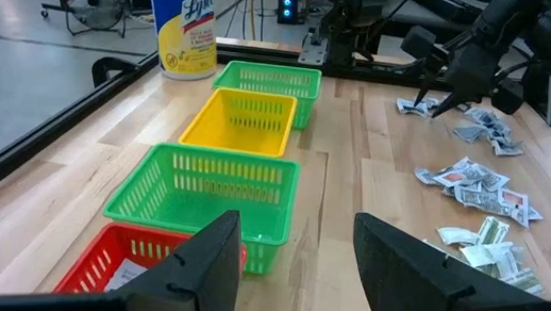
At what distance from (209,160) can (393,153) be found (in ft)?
0.85

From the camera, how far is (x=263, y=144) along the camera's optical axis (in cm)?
47.4

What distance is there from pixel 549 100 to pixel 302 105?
0.45 metres

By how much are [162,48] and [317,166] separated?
1.230 feet

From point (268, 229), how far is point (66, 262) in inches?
7.31

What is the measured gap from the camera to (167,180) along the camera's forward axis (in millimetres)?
368

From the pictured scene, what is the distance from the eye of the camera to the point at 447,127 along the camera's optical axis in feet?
1.82

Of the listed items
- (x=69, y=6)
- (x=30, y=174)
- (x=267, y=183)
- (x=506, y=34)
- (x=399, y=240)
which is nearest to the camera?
(x=399, y=240)

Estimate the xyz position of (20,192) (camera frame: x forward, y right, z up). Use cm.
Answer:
(36.7, -27.8, -4.0)

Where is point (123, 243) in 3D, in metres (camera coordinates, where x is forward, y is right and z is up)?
(0.267, -0.120, -0.069)

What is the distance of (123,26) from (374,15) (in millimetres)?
3824

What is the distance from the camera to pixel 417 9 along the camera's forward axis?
98.7 centimetres

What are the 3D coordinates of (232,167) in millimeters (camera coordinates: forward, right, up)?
(357, -45, -13)

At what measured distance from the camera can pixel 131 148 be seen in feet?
1.48

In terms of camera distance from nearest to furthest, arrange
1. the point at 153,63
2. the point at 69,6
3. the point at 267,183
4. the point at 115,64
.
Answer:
the point at 267,183, the point at 115,64, the point at 153,63, the point at 69,6

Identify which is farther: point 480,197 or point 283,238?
point 480,197

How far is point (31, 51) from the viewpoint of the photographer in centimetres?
316.3

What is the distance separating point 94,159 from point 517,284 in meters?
0.47

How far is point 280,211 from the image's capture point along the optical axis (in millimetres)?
354

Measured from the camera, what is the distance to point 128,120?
0.51 metres

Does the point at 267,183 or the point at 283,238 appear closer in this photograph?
the point at 283,238

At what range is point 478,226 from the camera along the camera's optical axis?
369 mm

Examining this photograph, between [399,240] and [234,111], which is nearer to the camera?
[399,240]
